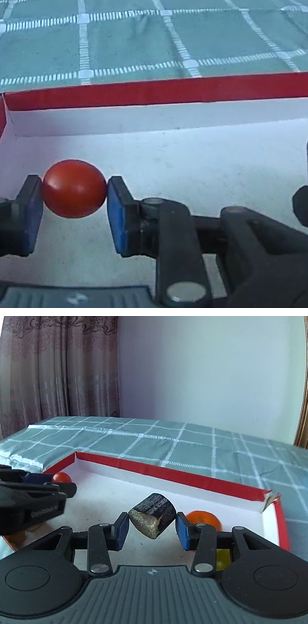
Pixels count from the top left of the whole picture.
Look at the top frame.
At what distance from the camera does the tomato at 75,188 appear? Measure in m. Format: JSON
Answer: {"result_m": 0.14}
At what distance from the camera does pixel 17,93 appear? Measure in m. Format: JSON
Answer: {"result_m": 0.22}
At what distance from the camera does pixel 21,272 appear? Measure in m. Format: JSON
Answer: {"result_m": 0.17}
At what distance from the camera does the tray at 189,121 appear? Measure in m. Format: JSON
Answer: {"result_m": 0.24}
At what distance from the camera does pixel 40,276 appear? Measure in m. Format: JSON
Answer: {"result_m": 0.17}
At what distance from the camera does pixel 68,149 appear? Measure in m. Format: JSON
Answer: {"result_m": 0.23}
